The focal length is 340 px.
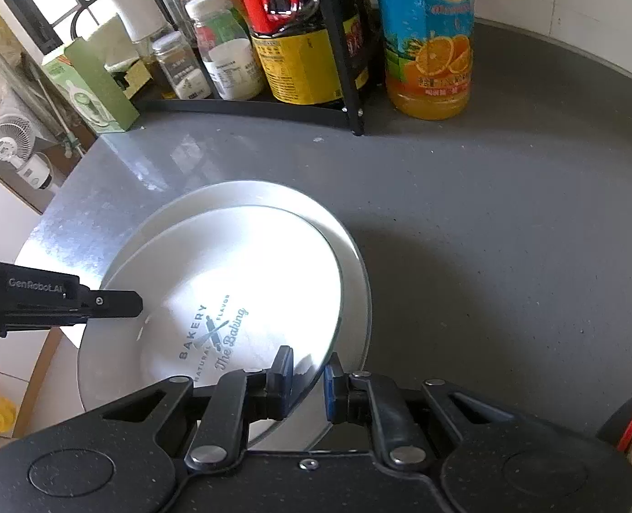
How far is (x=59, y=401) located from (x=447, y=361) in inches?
65.30

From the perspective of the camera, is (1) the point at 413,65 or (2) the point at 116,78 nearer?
(1) the point at 413,65

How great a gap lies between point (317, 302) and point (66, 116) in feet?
4.877

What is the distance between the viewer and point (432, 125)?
29.6 cm

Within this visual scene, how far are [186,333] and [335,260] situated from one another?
105 mm

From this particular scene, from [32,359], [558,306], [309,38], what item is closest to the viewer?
[558,306]

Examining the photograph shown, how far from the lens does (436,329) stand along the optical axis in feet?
0.722

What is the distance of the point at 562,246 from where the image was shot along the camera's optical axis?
8.76 inches

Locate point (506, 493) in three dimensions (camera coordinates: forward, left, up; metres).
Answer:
(0.039, -0.033, -0.039)

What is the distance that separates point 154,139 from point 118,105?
0.100 m

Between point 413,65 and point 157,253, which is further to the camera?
point 413,65

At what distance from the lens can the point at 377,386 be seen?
0.282 ft

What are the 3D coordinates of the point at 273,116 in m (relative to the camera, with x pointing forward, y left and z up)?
(0.337, 0.044, 0.152)

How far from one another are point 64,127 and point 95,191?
113.4cm

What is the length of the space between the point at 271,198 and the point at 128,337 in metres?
0.129

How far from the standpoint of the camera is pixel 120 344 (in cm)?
18.3

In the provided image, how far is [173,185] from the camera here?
13.16 inches

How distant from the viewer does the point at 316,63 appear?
0.843 feet

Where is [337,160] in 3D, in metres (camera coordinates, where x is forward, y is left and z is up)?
(0.299, -0.020, 0.089)

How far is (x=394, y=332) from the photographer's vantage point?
22.6cm

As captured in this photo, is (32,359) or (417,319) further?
(32,359)

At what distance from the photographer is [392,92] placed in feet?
0.962

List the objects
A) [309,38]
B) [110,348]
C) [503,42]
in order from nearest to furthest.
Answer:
[110,348] < [309,38] < [503,42]
